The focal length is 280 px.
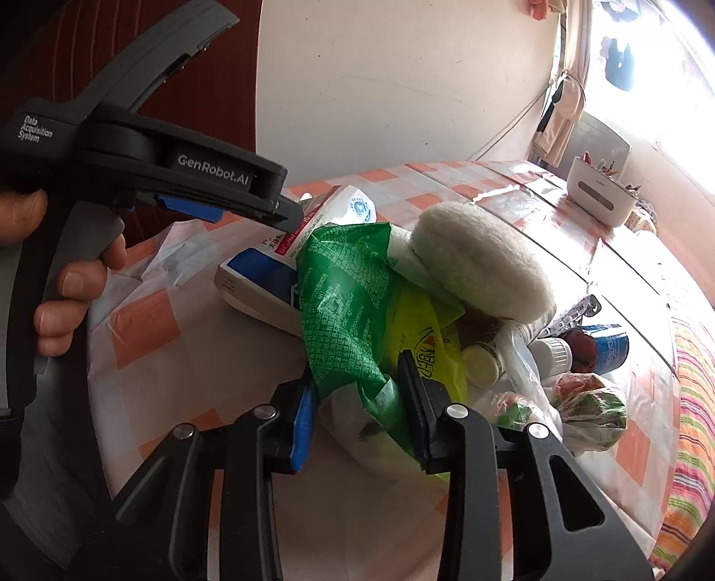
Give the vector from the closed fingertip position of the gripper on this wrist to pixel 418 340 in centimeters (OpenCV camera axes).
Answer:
(2.9, -1.3, 0.9)

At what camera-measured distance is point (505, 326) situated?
135mm

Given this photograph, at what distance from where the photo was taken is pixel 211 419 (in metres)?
0.121

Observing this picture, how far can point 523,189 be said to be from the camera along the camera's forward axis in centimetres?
47.8

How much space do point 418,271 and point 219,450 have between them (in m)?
0.133

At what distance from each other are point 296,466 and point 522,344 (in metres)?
0.127

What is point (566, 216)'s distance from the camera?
0.429m

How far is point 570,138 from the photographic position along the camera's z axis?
1.268 metres

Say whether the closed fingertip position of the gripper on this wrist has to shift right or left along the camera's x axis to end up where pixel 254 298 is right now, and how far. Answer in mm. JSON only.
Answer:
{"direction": "left", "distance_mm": 56}

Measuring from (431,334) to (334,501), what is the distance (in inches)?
3.93

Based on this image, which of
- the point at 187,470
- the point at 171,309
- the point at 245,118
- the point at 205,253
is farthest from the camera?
the point at 245,118

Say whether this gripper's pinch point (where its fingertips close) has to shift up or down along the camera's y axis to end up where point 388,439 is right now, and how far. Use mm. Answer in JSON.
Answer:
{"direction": "down", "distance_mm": 18}

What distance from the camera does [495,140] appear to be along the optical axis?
35.37 inches

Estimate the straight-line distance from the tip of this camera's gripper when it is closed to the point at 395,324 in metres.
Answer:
0.029

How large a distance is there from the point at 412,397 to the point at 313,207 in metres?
0.153

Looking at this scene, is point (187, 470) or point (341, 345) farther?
point (341, 345)

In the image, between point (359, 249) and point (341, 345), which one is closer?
point (341, 345)

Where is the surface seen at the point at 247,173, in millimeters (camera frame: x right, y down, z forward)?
(-37, -40, 79)

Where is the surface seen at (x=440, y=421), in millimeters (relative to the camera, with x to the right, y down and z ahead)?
(25, 39, 75)

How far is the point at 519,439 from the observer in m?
0.065

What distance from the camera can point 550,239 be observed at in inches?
13.17

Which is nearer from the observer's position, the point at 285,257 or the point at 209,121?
the point at 285,257

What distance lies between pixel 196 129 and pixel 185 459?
0.294 m

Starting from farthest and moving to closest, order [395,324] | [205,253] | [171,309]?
[205,253] → [171,309] → [395,324]

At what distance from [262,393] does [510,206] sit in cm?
44.3

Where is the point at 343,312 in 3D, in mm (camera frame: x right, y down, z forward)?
(-6, 8, 114)

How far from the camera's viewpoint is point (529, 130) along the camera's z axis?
1.030 meters
